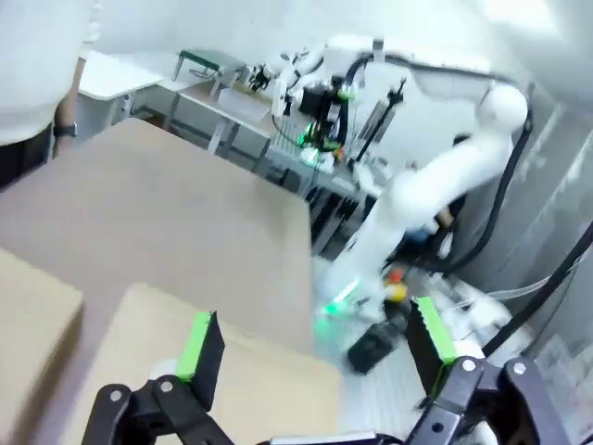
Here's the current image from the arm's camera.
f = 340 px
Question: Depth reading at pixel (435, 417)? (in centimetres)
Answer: approximately 6.6 cm

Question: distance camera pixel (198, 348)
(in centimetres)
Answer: approximately 10.1 cm

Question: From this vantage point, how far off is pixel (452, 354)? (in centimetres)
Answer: approximately 9.1 cm

